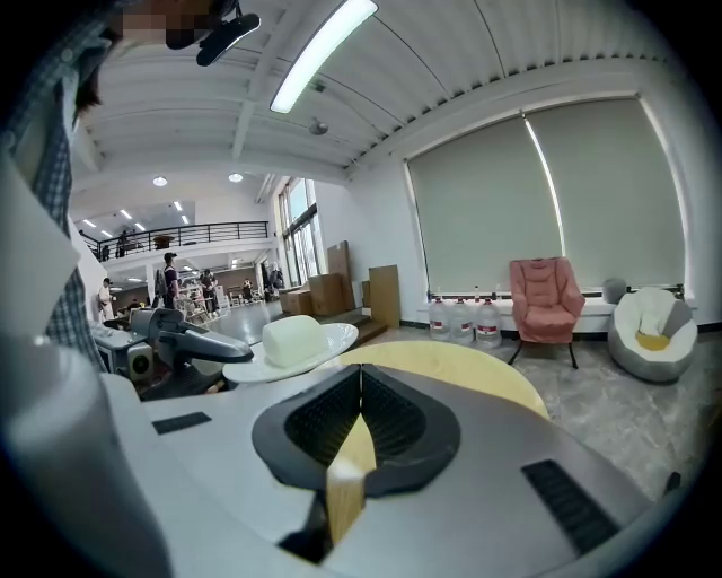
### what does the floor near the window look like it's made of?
It looks like grey marble-patterned stone or tile.

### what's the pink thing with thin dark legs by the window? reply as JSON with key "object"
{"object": "armchair"}

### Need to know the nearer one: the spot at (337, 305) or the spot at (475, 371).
spot at (475, 371)

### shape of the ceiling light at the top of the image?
long narrow strip

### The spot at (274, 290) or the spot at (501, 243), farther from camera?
spot at (274, 290)

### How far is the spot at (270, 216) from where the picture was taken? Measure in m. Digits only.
6.50

